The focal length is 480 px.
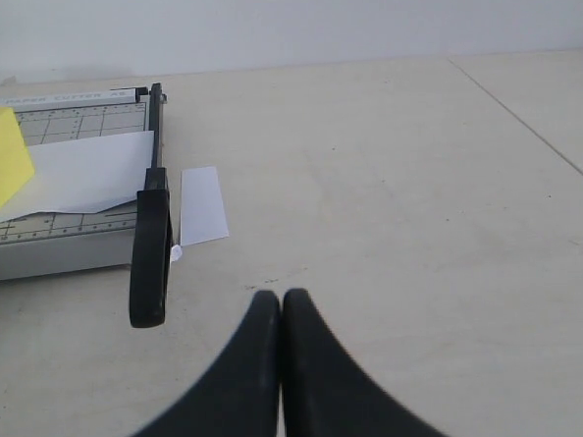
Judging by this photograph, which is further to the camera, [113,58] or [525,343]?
[113,58]

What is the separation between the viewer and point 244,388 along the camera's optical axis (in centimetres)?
7.7

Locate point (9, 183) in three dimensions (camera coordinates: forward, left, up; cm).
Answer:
(36.7, 21.5, 2.7)

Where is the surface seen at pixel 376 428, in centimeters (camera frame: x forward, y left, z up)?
(6.6, -1.1, -2.7)

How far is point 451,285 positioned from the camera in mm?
359

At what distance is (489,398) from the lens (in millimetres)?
294

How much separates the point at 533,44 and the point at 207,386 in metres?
0.784

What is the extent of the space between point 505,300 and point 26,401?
31.3cm

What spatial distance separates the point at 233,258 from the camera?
37.7cm

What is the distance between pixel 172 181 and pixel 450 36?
46.1 cm

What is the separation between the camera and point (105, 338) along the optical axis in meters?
0.321

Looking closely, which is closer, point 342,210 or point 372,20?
point 342,210

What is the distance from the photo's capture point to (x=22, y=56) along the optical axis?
23.32 inches

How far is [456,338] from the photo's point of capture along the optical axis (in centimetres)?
32.4

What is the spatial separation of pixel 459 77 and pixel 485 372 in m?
0.443

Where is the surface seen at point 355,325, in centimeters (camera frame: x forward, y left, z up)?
(33.1, -4.3, -7.1)

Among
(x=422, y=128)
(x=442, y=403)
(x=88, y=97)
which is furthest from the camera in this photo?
(x=422, y=128)

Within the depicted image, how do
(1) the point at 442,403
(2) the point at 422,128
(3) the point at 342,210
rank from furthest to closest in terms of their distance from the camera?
1. (2) the point at 422,128
2. (3) the point at 342,210
3. (1) the point at 442,403

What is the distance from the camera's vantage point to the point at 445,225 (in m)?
0.408

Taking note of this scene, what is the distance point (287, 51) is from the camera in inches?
25.61

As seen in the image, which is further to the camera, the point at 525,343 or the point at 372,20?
the point at 372,20

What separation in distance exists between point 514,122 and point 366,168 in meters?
0.197

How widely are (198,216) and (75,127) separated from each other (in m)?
0.158
